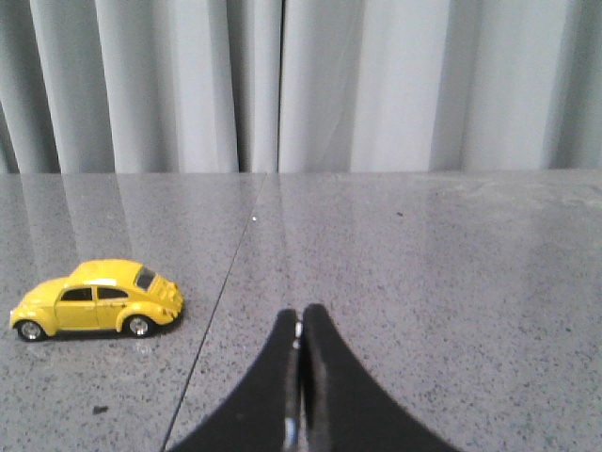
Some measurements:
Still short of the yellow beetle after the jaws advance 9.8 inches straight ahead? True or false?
False.
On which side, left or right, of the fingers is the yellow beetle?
Left.
